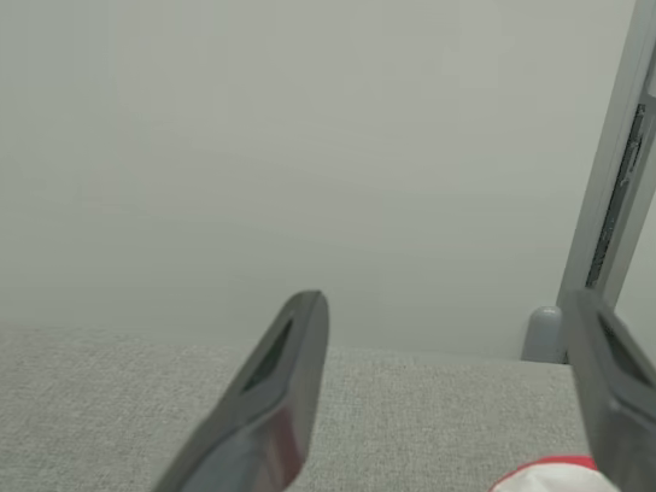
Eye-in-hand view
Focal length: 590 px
Operator: Range to the spot at pixel (616, 92)? Reply in plain English.
Robot: That's 54.7 cm.
Operator: Is the spot at pixel (74, 62) less than 130 cm away from where the picture was taken?
Robot: Yes.
Operator: how far between the spot at pixel (146, 427) and the spot at pixel (74, 62)
Reply in plain English.
Robot: ~44.1 cm
Operator: What's the range from the camera to the spot at pixel (115, 110)? Reply in plain English.
Robot: Estimated at 62.8 cm.
Operator: The spot at pixel (146, 427) — depth? Reply in plain English.
Robot: Roughly 28.5 cm from the viewpoint.
Operator: What depth would a depth sensor at the camera report for the spot at pixel (570, 228)? Reply in plain English.
Robot: 61.2 cm, roughly.
